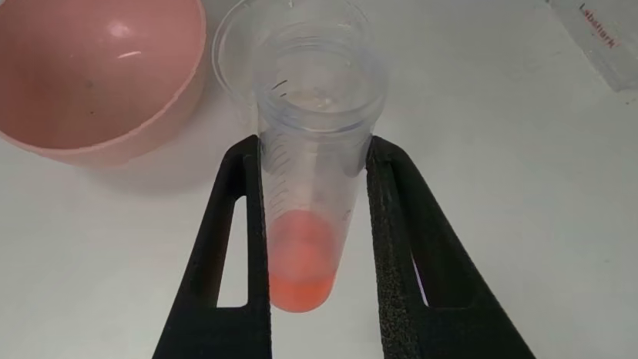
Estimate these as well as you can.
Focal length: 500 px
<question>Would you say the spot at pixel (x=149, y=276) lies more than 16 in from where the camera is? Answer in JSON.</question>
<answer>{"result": false}</answer>
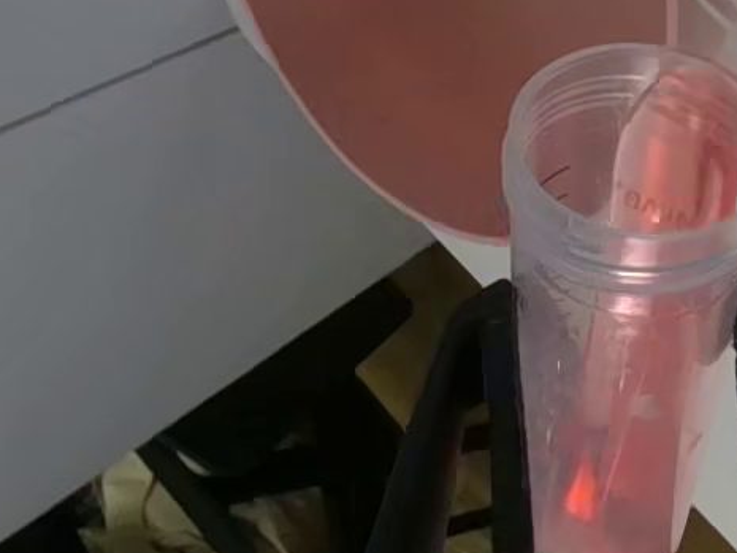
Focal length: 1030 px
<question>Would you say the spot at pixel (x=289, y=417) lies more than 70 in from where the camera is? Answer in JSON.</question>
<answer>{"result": false}</answer>
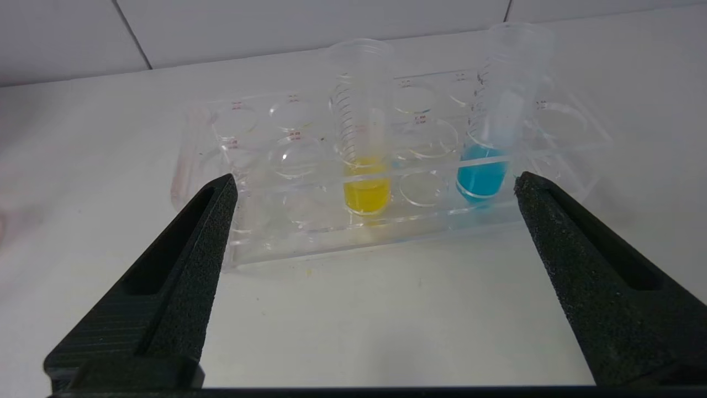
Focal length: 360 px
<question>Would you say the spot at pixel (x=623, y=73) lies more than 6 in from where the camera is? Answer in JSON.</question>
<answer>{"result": true}</answer>
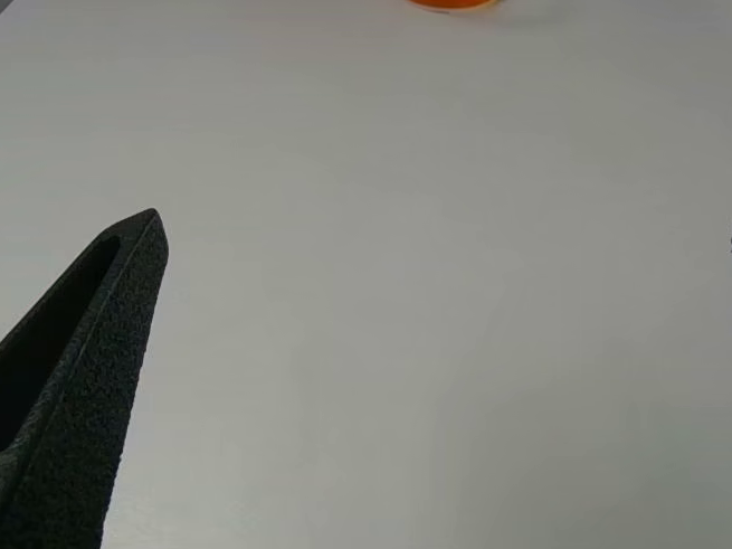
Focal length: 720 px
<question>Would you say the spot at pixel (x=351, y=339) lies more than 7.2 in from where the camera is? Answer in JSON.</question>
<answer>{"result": true}</answer>
